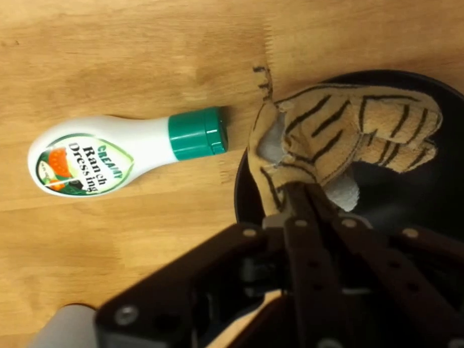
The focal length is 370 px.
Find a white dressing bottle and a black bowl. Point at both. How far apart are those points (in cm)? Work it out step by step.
White dressing bottle: pixel (93, 152), depth ≈ 26.6 cm
Black bowl: pixel (442, 197), depth ≈ 27.7 cm
Difference across the image ≈ 25.9 cm
Depth difference = 27.7 − 26.6 = 1.1 cm
Straight-line distance = √(difference across the image² + depth difference²) = √(25.9² + 1.1²) = 25.9 cm
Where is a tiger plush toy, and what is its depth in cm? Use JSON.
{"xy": [339, 124], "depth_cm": 18.2}
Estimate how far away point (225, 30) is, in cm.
26.6
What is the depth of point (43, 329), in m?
0.357
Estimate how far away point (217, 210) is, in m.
0.328
